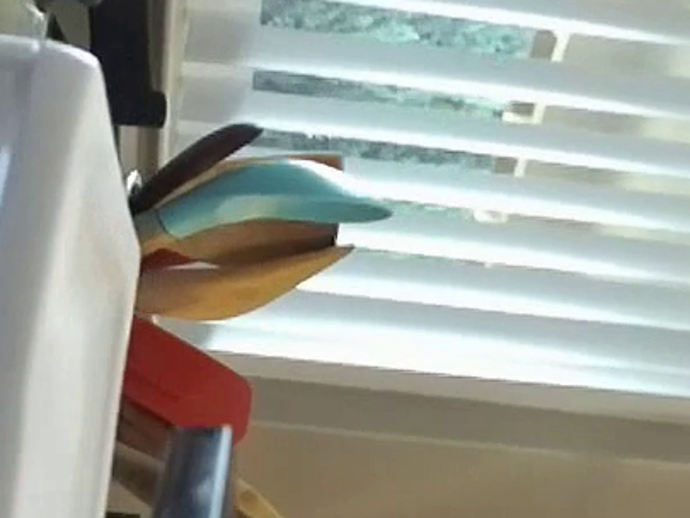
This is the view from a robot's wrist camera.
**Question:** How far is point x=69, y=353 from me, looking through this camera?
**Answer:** Roughly 25.6 cm from the viewpoint.

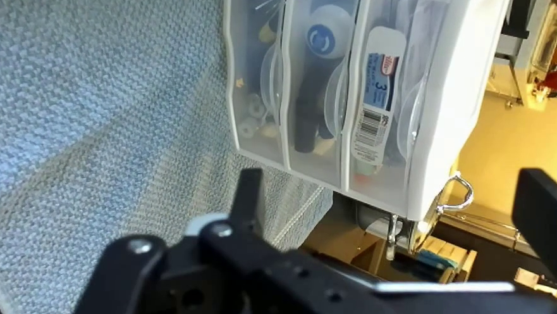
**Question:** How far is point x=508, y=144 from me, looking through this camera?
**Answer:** Roughly 375.7 cm from the viewpoint.

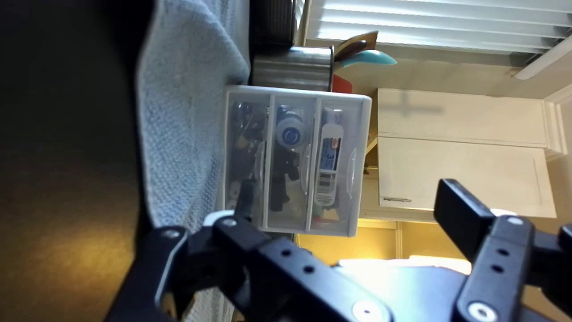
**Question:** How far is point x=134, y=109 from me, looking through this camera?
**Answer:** Roughly 16.1 cm from the viewpoint.

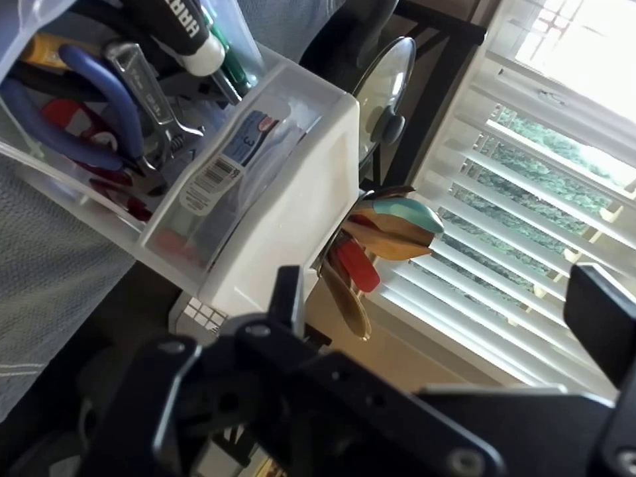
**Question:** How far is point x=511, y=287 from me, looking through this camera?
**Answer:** Roughly 132.5 cm from the viewpoint.

